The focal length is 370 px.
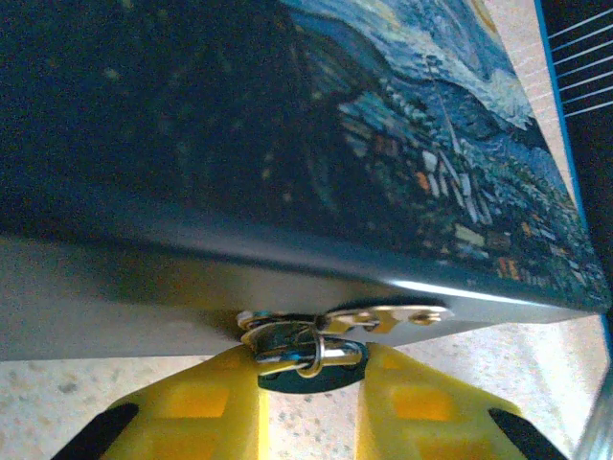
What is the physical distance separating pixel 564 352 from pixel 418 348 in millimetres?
272

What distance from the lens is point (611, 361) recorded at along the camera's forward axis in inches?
20.36

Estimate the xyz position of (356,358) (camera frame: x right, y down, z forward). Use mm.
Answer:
(11, 28, 81)

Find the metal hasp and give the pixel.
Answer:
(383, 318)

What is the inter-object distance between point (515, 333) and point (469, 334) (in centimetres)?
8.2

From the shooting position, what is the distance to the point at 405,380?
0.234 feet

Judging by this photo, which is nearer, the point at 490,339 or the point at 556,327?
the point at 490,339

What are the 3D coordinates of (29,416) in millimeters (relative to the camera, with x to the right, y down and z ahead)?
(-75, 50, 100)

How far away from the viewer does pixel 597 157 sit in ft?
1.659

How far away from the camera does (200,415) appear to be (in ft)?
0.231

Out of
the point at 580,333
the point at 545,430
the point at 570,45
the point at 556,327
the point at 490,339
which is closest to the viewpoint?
the point at 490,339

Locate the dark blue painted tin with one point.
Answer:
(287, 125)

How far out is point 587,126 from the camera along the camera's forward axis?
0.505 metres

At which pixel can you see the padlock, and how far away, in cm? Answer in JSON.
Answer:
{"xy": [306, 354], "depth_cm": 7.7}

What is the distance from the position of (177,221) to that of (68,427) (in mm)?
103

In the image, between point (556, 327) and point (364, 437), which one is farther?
point (556, 327)

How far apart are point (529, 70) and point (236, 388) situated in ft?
1.581

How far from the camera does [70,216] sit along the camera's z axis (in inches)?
1.31

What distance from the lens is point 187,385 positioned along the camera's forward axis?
0.228 ft

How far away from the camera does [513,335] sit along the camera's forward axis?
0.308 meters
